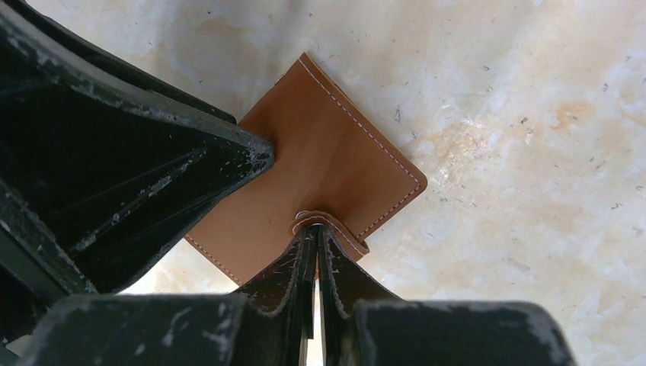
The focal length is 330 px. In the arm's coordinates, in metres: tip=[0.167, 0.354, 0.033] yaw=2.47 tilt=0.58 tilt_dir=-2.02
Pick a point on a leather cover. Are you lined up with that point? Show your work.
Leather cover: pixel (342, 179)
Going straight down, the gripper lands at: (321, 212)
Offset right in the picture ≈ 0.011 m
Offset up in the picture ≈ 0.022 m
Picture right, in the arm's axes = (cos(yaw), sin(yaw)) = (cos(2.47), sin(2.47)) = (-0.783, 0.622)
Picture up, in the arm's axes = (-sin(yaw), cos(yaw)) = (-0.622, -0.783)
Move = offset right × picture right + offset up × picture up = 0.011 × (-0.783, 0.622) + 0.022 × (-0.622, -0.783) = (-0.022, -0.010) m
Target = tip + move = (0.167, 0.354) + (-0.022, -0.010) = (0.145, 0.344) m
Distance to move = √((-0.022)² + (-0.010)²) = 0.024 m
Lined up (within 0.02 m)? 0.024 ≥ 0.02, so no
